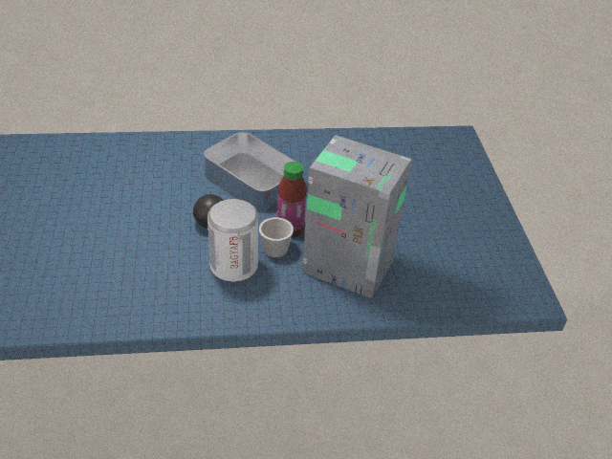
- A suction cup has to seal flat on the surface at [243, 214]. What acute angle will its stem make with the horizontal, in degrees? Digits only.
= 90
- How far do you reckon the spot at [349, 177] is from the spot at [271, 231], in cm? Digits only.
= 23.1
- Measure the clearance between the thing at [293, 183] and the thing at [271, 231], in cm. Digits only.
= 0.6
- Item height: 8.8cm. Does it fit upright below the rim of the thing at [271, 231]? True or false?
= False
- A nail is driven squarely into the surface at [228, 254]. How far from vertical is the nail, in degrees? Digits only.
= 90
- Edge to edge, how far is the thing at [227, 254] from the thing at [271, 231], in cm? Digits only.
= 1.2
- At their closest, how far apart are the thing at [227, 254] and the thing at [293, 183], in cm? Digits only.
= 6.7
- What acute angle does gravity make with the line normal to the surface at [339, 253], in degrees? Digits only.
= 90
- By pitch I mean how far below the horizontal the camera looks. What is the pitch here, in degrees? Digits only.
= 42
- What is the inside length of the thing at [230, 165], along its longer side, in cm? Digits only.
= 15.0
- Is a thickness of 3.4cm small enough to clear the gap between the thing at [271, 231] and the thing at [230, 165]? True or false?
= True
